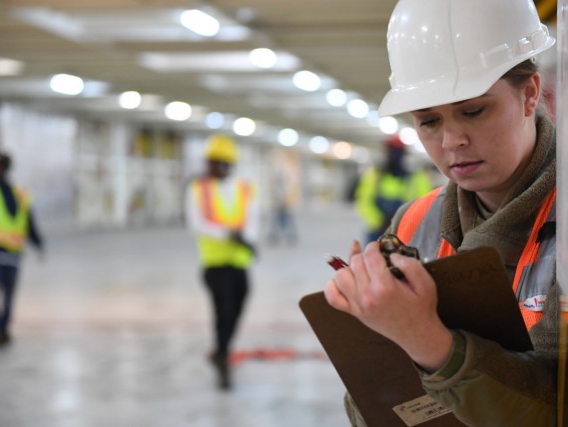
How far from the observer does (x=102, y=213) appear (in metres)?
25.0

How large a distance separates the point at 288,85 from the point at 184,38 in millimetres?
6807

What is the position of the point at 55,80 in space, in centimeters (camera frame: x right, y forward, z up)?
(-525, 1761, 305)

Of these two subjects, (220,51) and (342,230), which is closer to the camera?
(220,51)

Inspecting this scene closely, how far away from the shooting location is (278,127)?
104 ft

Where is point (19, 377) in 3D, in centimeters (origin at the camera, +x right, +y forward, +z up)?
(-210, 608, -130)

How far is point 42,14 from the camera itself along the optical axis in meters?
10.3

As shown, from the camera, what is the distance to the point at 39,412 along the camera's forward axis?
5.17 metres

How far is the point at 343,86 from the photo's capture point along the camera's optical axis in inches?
695

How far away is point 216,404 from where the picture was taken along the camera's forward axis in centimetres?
531

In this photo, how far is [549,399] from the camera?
42.1 inches

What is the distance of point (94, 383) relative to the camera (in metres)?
5.87

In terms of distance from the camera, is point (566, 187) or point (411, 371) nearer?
point (566, 187)

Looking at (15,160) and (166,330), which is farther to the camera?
(15,160)

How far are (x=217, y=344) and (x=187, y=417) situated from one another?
43.4 inches

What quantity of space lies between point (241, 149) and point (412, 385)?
1448 inches

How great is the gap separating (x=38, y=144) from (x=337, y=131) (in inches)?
648

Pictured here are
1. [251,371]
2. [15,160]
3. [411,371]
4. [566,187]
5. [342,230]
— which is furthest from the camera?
[342,230]

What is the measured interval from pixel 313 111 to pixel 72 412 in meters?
20.7

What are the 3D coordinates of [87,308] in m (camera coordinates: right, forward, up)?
(-2.33, 9.08, -1.12)

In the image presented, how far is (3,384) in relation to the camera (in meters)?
5.86

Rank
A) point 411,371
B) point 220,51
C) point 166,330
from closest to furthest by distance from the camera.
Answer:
point 411,371 < point 166,330 < point 220,51

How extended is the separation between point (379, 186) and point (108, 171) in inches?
748
